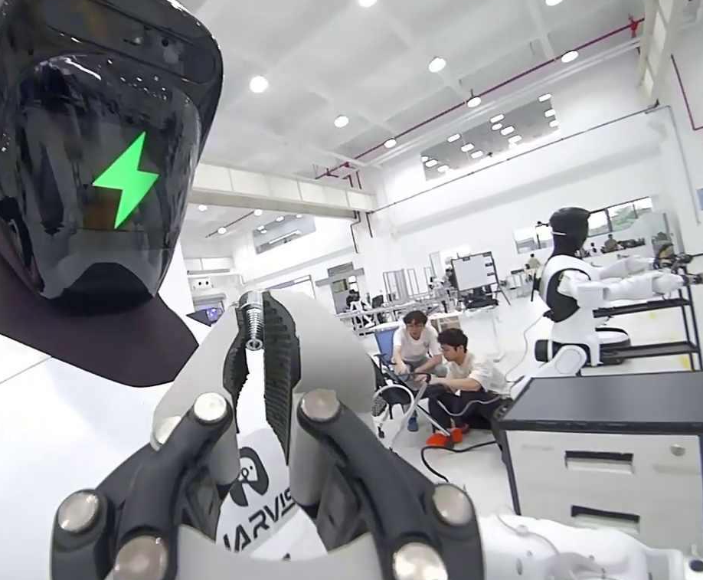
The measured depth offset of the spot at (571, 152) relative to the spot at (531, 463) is 525.7 centimeters.
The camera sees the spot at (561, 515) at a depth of 80.1 centimeters.
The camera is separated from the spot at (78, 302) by 24.0 centimeters.
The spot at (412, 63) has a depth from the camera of 514.4 centimeters.
